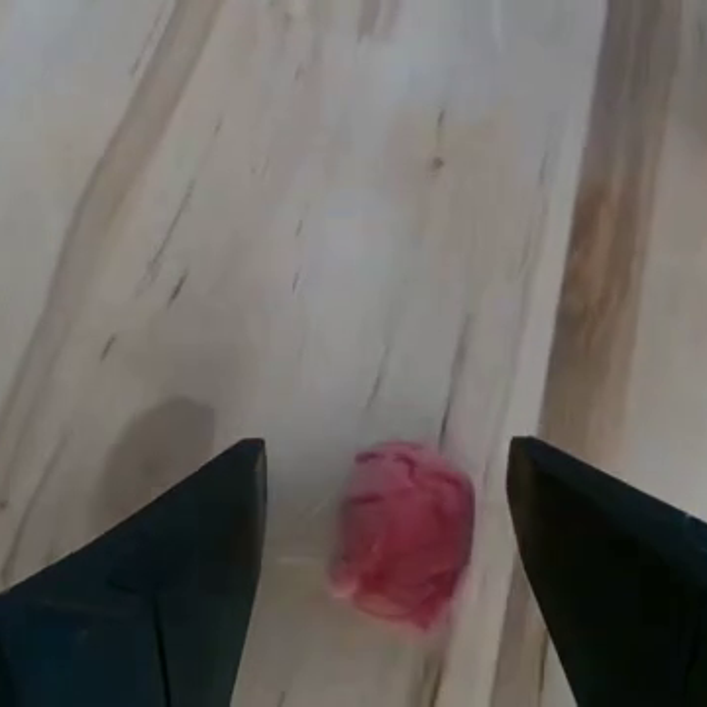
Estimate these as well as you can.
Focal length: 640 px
> Range to the small pink berry?
(a) 211mm
(b) 91mm
(c) 139mm
b
> Set the gripper width for the small pink berry: how wide is it?
20mm.
